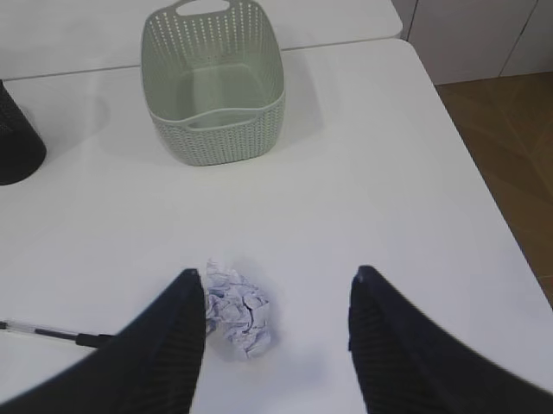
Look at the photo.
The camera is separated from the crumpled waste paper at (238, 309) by 36.5 cm.
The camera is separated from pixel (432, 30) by 134.8 cm.
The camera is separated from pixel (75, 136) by 54.2 cm.
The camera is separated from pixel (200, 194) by 48.5 cm.
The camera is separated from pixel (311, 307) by 40.5 cm.
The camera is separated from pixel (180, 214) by 47.0 cm.
